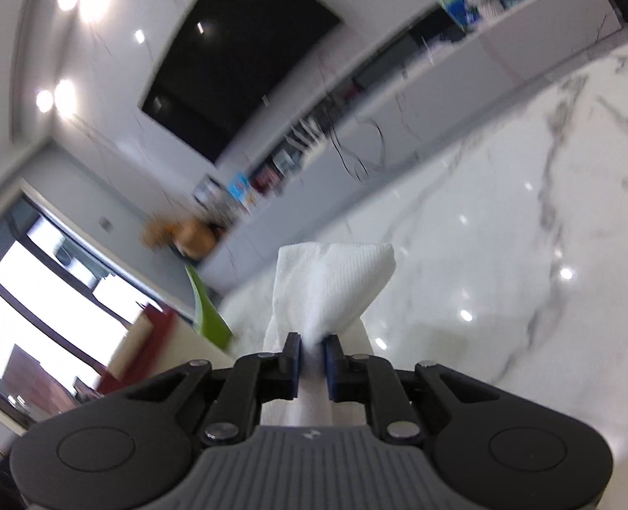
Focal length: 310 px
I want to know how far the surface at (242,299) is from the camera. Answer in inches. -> about 27.0 inches
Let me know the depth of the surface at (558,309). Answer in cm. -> about 15.5 centimetres
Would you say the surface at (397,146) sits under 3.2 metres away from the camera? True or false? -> true
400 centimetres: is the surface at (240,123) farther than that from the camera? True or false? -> false
